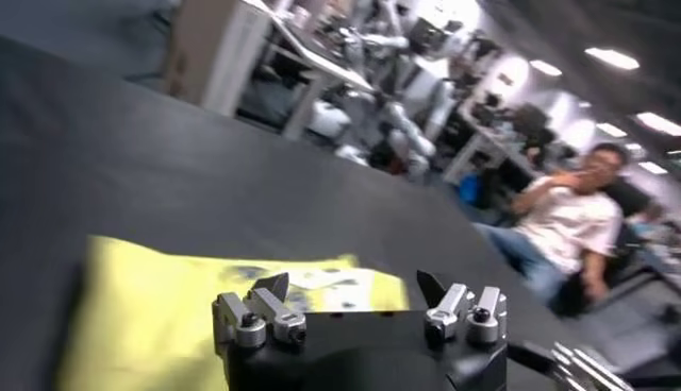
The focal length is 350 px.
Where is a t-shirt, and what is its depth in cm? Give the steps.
Location: (570, 224)
Edge pixels: (548, 258), (602, 193)
Apparent size = √((602 − 548)² + (258 − 193)²) = 85 px
Actual size ≈ 44.2 cm
Depth = focal length × actual size ÷ apparent size = 350 × 44.2 ÷ 85 = 182.0 cm
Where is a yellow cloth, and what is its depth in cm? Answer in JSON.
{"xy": [140, 343], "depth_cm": 22.3}
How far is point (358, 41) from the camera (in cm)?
269.6
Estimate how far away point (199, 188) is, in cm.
40.4
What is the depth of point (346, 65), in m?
1.577
